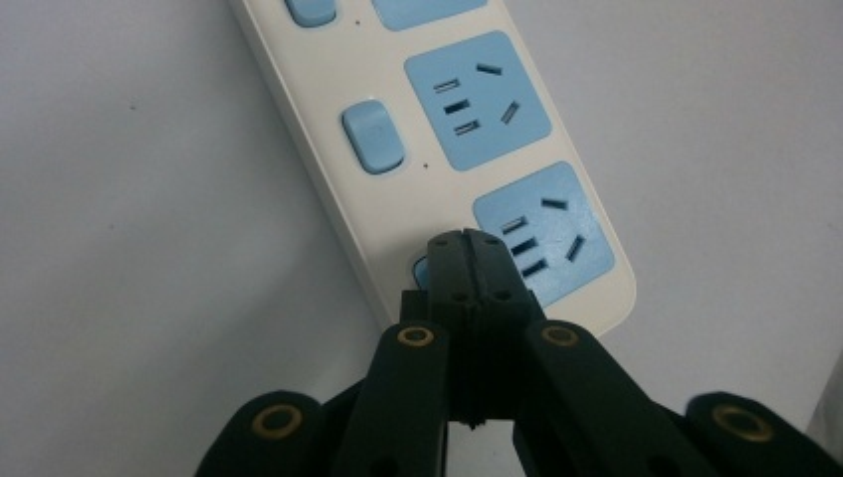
[INFO] the small blue switch at pixel (x=366, y=124) breadth: 12 mm
[INFO] approx. length of the small blue switch at pixel (x=366, y=124): 19 mm
[INFO] estimated depth of the small blue switch at pixel (x=366, y=124): 113 mm
